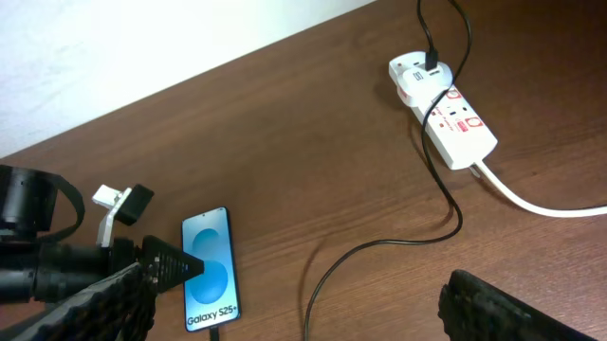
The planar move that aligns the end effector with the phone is 11.5 cm left and 24.3 cm down.
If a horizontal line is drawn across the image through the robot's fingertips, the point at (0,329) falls below it.
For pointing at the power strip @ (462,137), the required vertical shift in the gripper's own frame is down.
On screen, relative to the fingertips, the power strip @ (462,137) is higher.
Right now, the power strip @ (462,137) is 38.1 cm from the gripper tips.
